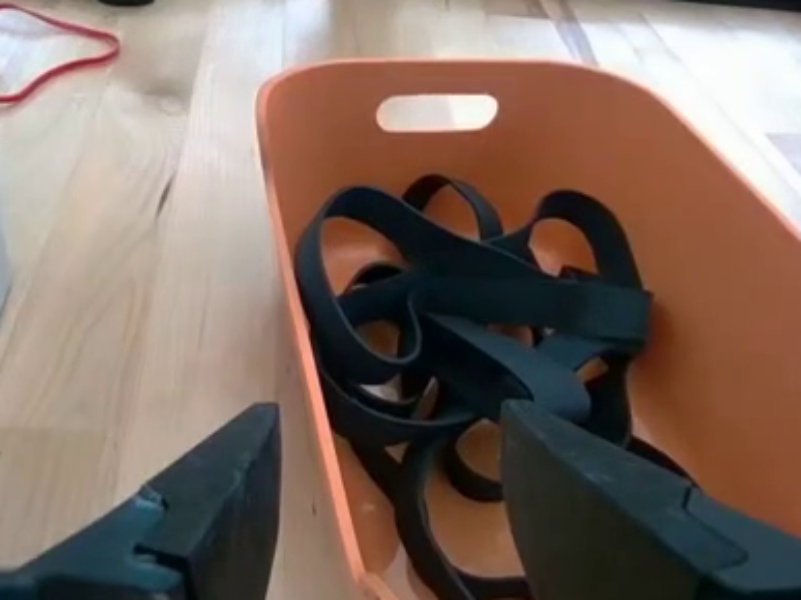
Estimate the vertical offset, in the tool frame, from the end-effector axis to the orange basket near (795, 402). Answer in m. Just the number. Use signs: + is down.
0.033

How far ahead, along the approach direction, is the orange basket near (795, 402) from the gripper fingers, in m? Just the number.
0.077

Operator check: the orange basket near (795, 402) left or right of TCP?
right

